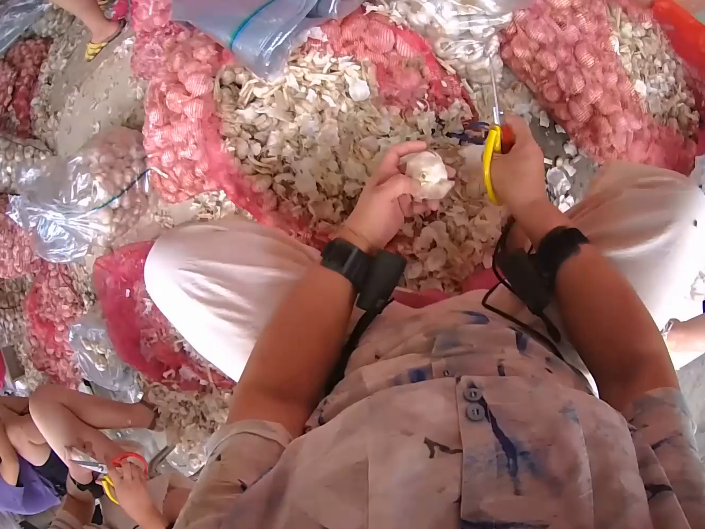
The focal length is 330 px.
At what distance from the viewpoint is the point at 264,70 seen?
473mm

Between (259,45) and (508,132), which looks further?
(259,45)

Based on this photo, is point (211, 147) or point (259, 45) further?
point (211, 147)

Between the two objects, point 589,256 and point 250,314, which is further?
point 250,314

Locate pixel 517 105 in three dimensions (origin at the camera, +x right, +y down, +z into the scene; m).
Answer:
(0.386, -0.388, 0.651)

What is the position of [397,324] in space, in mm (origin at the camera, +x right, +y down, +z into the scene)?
(50, 67, 363)

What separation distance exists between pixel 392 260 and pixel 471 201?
1.109 ft

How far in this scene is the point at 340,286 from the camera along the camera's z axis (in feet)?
1.19

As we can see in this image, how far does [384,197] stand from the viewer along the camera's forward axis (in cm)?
35.6

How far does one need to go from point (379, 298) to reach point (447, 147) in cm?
38.4

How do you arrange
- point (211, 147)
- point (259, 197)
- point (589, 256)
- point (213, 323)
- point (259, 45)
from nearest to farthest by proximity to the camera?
1. point (589, 256)
2. point (213, 323)
3. point (259, 45)
4. point (211, 147)
5. point (259, 197)

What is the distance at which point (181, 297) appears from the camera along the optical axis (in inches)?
14.01

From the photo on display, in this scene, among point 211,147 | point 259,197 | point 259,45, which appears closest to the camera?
point 259,45

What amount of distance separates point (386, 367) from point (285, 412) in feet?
0.36

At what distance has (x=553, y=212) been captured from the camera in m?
0.31

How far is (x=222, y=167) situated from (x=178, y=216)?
34.6 centimetres

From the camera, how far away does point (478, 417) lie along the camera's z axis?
174mm

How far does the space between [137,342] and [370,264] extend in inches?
35.43

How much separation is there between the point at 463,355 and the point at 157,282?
35.9 cm

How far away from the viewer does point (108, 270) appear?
913 mm

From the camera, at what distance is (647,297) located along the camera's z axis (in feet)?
0.82

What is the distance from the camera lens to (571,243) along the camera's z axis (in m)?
0.29

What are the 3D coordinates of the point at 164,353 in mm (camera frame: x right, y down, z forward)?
(-552, 251, 818)
